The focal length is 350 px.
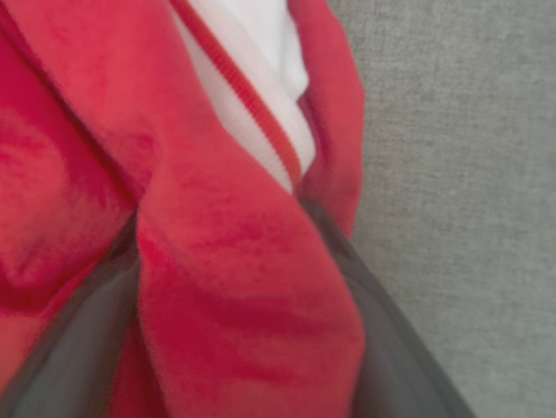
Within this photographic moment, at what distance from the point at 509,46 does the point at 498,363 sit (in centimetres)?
9.4

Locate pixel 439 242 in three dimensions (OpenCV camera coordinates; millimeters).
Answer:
(47, 9, 107)

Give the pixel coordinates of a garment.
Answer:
(3,153)

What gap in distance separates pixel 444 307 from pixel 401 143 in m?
0.051

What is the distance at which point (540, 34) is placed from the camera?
0.323 ft

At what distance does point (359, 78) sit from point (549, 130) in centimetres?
5.7

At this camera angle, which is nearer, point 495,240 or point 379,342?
point 379,342

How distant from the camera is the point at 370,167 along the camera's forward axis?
4.03 inches

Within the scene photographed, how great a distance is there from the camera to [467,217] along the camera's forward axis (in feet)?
0.347

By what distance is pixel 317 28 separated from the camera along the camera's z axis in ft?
0.304

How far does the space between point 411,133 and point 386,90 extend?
1.4cm

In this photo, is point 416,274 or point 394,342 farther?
point 416,274

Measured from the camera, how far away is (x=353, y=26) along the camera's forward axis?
0.315 feet

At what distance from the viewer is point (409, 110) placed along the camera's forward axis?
10.0cm

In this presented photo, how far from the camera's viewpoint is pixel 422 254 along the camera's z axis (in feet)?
0.352

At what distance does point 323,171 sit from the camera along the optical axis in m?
0.097

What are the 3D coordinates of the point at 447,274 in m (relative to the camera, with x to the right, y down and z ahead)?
(0.050, 0.019, 0.109)
